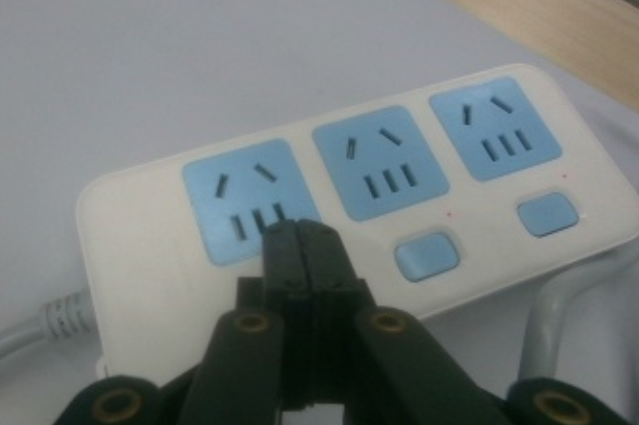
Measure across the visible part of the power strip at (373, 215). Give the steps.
True size ≈ 16.4 cm
Edges: (91, 290), (607, 154)
Size in pixels = √((607 - 91)² + (290 - 154)²) = 534 px
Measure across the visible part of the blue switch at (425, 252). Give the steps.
True size ≈ 1.1 cm
Edges: (420, 237), (433, 275)
Size in pixels = √((433 - 420)² + (275 - 237)²) = 40 px
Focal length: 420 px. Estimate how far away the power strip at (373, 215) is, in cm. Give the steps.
Distance = focal length · true size / size in pixels = 420 · 16.4 / 534 = 12.9 cm
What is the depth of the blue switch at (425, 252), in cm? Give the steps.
Distance = focal length · true size / size in pixels = 420 · 1.1 / 40 = 11.6 cm
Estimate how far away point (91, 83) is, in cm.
17.5
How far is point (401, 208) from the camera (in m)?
0.124
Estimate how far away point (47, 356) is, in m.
0.133
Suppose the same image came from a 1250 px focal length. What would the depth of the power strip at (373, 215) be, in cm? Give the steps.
Distance = focal length · true size / size in pixels = 1250 · 16.4 / 534 = 38.4 cm
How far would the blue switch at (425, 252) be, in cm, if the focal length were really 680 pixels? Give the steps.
Distance = focal length · true size / size in pixels = 680 · 1.1 / 40 = 18.7 cm
